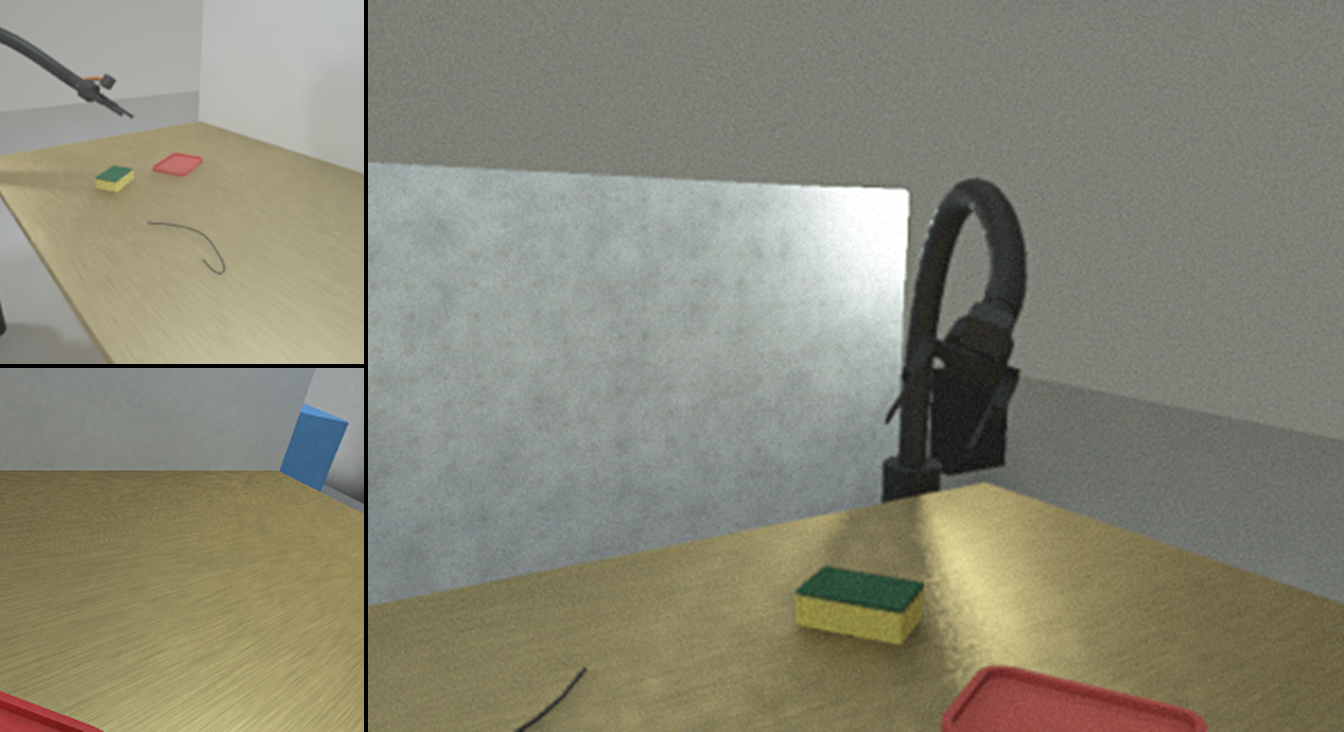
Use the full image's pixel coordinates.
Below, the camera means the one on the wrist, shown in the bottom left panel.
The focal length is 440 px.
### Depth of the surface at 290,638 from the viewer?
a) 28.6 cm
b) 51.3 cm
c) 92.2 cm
b

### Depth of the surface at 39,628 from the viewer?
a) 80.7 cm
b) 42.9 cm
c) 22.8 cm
b

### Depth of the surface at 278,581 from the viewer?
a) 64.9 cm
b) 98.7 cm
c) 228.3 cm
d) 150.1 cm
a

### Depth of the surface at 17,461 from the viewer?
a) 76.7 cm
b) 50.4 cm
a

